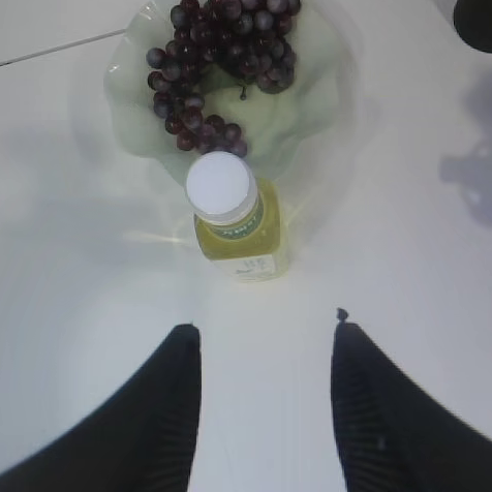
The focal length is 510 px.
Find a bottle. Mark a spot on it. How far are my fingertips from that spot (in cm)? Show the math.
Where the fingertips would meet: at (265, 361), depth ≈ 12.0 cm
Bottle: at (240, 227), depth ≈ 31.5 cm
Forward = object depth - fingertip depth = 31.5 - 12.0 = 19.5 cm
Right of the fingertips ≈ -1.2 cm
Down from the fingertips ≈ -3.1 cm
Total distance = sqrt(forward^2 + right^2 + down^2) = sqrt(19.5^2 + (-1.2)^2 + (-3.1)^2) = 19.8 cm
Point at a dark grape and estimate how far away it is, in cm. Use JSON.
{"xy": [263, 22], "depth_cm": 46.1}
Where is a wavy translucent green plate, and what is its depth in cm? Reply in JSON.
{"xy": [274, 120], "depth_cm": 51.2}
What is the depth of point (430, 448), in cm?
7.0
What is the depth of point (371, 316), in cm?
45.7
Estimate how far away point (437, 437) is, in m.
0.073
